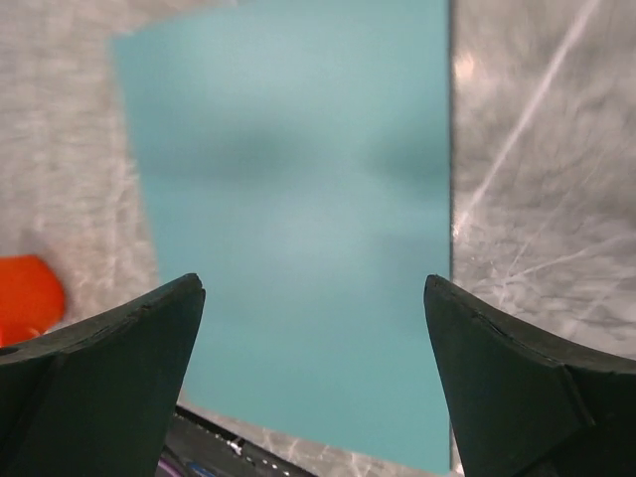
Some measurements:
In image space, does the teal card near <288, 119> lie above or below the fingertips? above
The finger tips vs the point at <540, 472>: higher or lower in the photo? higher
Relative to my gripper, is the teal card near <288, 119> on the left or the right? left
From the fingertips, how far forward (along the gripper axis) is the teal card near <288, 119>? about 13.1 centimeters
